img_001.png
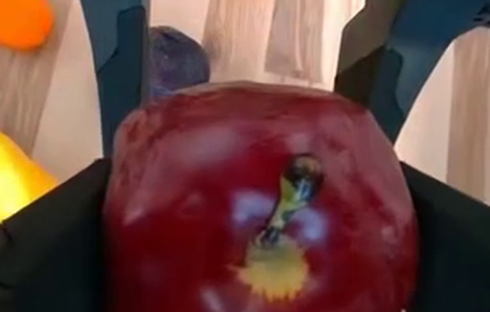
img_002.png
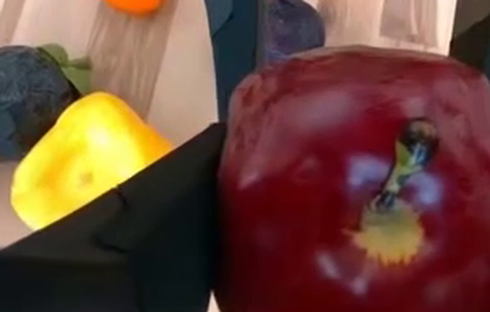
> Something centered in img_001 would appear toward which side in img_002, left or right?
right
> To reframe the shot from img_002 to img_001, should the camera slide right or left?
right
